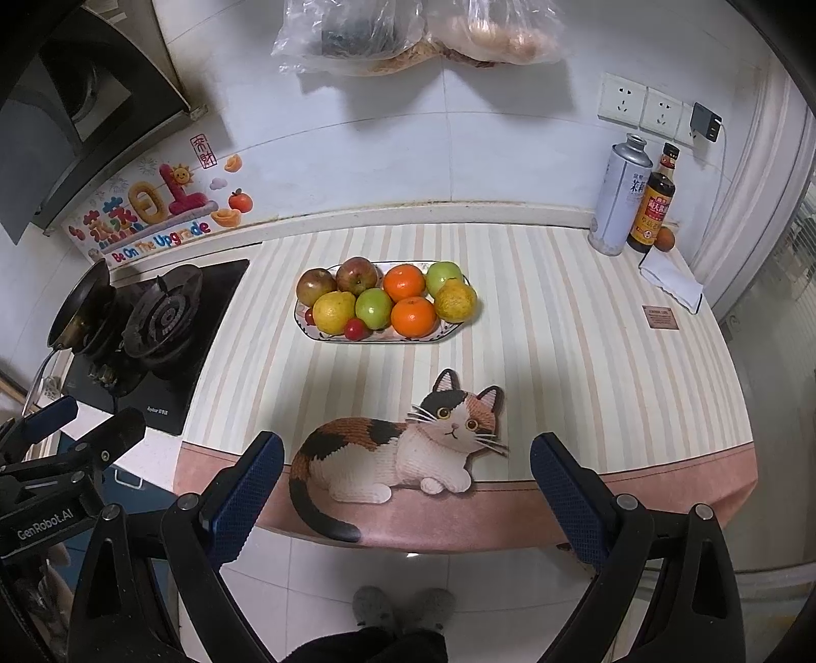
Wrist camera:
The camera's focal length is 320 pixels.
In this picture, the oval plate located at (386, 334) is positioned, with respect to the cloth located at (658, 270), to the left.
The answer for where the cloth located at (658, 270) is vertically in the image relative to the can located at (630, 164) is down.
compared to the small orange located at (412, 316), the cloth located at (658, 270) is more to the right in this shot.
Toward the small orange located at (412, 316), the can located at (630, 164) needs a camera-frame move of 14.0 inches left, 10.0 inches down and 2.8 inches forward.
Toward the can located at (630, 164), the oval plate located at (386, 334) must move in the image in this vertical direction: up.
